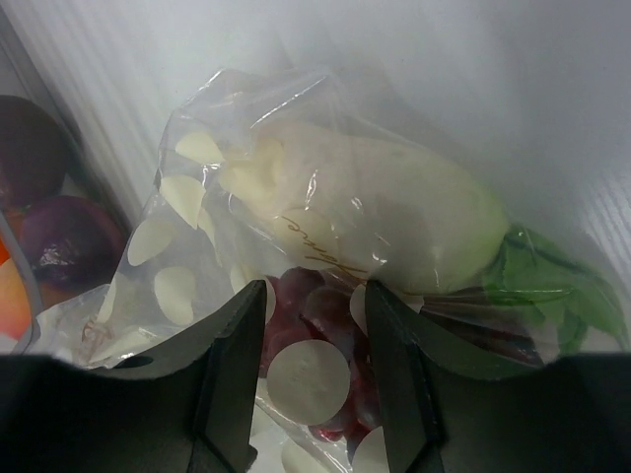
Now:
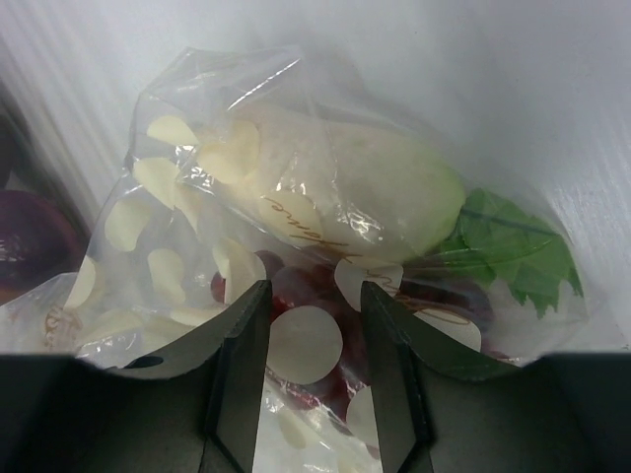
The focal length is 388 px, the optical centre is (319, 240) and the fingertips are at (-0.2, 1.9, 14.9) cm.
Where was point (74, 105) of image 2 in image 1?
[119, 110]
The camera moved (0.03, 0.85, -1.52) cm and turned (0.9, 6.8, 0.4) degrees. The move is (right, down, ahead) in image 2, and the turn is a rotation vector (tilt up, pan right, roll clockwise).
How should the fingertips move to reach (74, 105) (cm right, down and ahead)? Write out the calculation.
In image 1: (119, 110)
Lens distortion: small, but the parallax is too slight for a reliable depth
Estimated depth ~ 27.2 cm
Right of the camera ~ -17.5 cm
Down from the camera ~ -9.6 cm
From the fingertips = (right, down, depth) - fingertips = (-17.5, -9.6, 27.2) - (-0.2, 1.9, 14.9) = (-17.3, -11.5, 12.3) cm
If I closed now, would that point be between the fingertips? no
